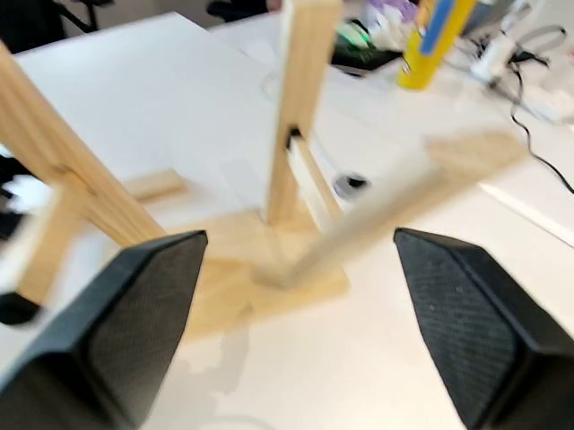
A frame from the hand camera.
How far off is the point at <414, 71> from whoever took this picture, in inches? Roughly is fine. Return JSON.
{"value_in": 21}
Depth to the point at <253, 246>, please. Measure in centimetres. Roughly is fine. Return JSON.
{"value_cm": 32}
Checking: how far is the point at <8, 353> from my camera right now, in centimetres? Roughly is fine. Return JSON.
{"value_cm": 25}
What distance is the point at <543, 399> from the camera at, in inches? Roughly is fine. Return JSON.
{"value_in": 2}
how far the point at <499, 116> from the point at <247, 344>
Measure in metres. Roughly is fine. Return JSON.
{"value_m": 0.62}
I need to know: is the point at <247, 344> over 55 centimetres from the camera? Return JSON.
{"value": false}
